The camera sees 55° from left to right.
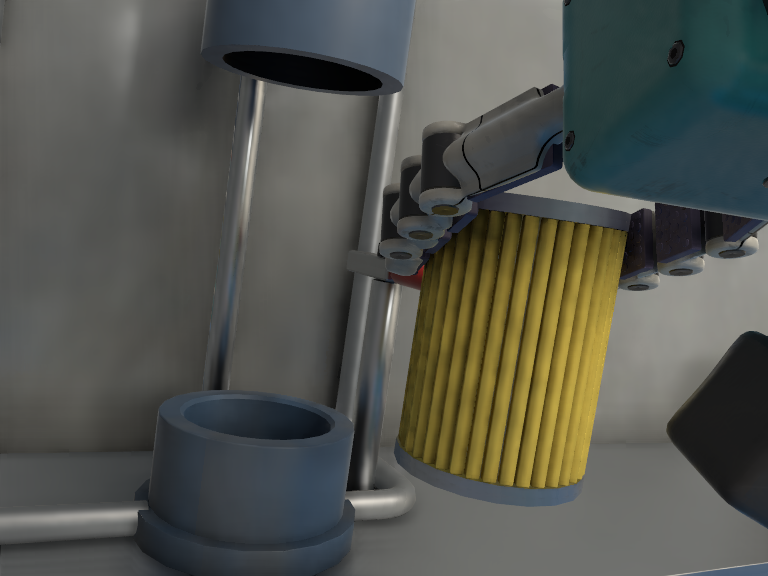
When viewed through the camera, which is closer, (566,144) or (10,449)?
(566,144)

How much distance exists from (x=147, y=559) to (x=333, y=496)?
0.289ft

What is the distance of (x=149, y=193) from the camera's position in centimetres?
44.6

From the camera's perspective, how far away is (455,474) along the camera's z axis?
24.3 cm

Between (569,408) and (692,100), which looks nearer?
(692,100)

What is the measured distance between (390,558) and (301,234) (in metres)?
0.222

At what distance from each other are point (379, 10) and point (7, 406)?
30.9 centimetres

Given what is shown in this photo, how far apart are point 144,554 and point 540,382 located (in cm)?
20.8

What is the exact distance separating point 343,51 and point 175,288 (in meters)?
0.214

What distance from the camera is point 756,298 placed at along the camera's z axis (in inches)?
28.11

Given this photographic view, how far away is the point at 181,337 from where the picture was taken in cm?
46.7

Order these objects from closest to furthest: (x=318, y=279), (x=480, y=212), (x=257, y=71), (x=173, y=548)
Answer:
(x=480, y=212)
(x=173, y=548)
(x=257, y=71)
(x=318, y=279)

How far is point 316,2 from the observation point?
306mm

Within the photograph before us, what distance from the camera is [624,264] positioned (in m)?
0.262

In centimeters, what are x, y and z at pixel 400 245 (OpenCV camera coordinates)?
(0.5, -1.4, 24.4)

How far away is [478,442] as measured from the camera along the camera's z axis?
240 millimetres

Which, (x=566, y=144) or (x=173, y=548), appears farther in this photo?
(x=173, y=548)

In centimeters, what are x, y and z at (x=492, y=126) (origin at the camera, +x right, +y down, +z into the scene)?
(2.7, -4.1, 18.5)

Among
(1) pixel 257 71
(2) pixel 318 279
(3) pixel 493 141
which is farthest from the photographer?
(2) pixel 318 279

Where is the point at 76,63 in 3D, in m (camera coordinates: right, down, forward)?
(-0.176, -0.128, 0.418)

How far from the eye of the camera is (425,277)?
0.858 ft

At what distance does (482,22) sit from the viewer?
53.4 centimetres

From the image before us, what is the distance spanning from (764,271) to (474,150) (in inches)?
24.76
